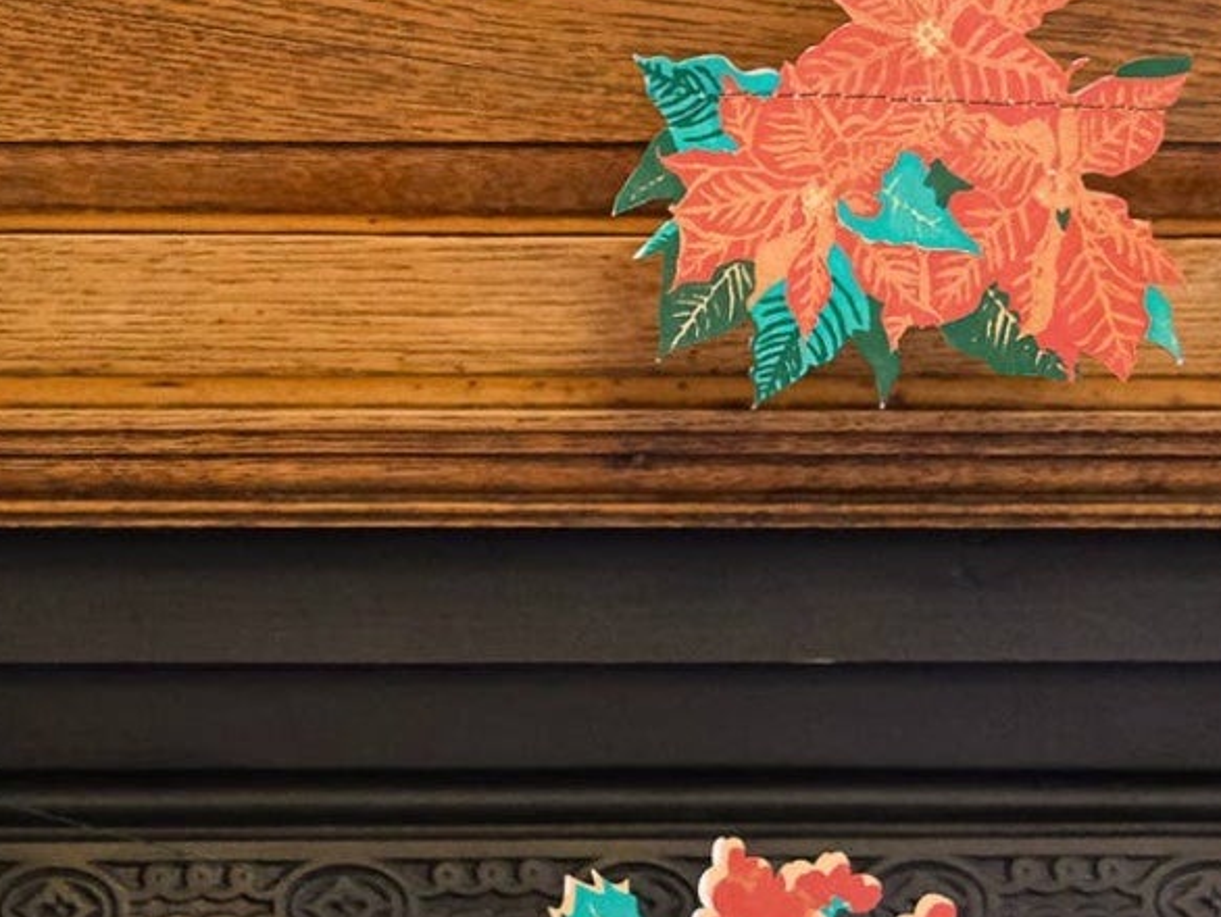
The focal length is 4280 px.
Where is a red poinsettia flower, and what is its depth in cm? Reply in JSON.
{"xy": [1069, 219], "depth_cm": 130.2}
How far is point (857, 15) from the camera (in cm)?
131.3
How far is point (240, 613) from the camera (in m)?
1.333
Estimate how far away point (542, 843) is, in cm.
133.8
